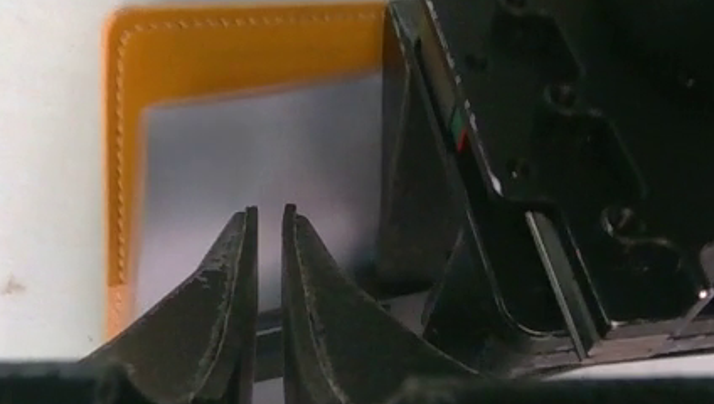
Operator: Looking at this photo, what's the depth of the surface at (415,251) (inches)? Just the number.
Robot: 6.8
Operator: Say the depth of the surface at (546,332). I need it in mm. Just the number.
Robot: 95
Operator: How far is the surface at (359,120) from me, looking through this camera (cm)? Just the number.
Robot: 17.3
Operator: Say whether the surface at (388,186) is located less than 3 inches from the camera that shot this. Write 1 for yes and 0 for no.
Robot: 0
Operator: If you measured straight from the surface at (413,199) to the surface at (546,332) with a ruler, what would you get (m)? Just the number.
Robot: 0.067
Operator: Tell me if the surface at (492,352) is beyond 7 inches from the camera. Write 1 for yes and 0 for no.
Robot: 0
